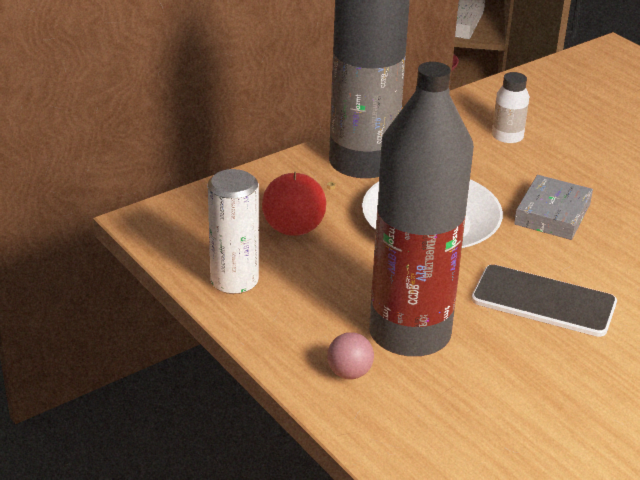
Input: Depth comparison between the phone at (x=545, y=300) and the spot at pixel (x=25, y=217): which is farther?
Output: The spot at pixel (x=25, y=217)
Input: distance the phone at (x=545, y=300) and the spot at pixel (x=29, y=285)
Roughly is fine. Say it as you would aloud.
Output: Three feet
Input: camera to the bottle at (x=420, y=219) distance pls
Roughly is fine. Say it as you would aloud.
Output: Four feet
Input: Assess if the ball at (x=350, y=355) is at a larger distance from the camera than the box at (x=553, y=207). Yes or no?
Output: No
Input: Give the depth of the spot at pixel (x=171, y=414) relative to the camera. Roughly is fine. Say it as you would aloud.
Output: Seven feet
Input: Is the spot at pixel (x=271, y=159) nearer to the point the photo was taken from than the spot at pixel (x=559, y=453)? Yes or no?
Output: No
